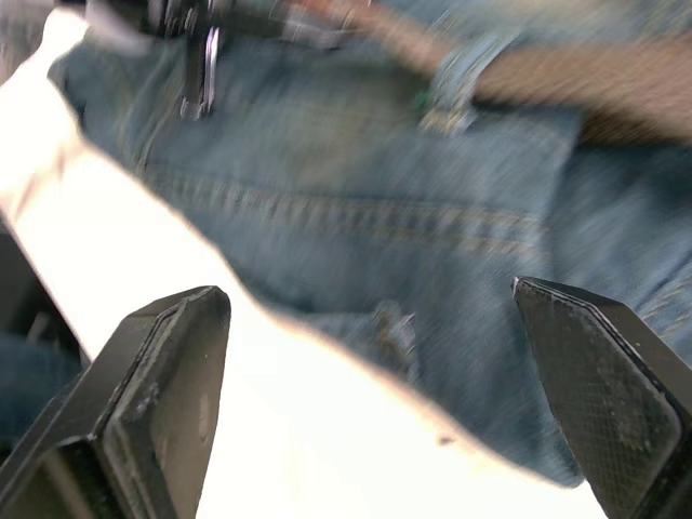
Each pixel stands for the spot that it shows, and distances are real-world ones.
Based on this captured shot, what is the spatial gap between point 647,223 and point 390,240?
8.5 centimetres

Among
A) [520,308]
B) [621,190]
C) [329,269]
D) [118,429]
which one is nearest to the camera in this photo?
[118,429]

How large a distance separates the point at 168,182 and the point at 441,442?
0.204 meters

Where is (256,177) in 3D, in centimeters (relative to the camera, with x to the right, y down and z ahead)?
(-4.5, -4.1, 22.4)

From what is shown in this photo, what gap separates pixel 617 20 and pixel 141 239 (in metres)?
0.260

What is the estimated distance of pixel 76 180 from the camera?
0.305 m

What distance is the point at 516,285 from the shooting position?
0.106 m

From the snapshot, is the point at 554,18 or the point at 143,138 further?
the point at 143,138

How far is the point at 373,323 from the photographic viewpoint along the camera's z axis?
17.0cm

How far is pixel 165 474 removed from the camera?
2.44 inches

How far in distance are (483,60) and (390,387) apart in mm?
128

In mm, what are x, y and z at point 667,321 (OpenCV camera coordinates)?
(93, 19, 119)

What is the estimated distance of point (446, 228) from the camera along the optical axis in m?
0.151

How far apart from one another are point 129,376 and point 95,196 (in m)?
0.275

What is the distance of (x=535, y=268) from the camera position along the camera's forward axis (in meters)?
0.135

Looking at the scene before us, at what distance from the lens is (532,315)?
0.316ft

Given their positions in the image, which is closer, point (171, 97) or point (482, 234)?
point (482, 234)

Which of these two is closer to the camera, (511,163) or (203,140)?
(511,163)

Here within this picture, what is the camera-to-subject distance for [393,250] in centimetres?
16.9

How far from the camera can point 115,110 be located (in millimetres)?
287

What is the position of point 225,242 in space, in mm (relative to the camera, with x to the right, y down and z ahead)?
(-62, -7, 225)

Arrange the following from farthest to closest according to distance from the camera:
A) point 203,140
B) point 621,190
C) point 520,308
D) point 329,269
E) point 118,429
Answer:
point 203,140
point 329,269
point 621,190
point 520,308
point 118,429

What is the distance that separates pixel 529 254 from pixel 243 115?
0.580ft
